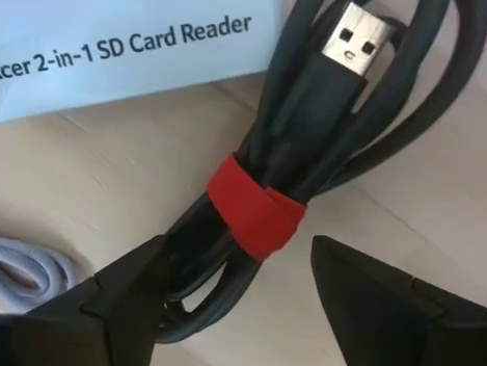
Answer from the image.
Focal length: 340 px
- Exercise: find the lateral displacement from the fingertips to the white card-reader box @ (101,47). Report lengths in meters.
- 0.037 meters left.
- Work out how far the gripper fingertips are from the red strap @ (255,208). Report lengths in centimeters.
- 2.6 centimeters.
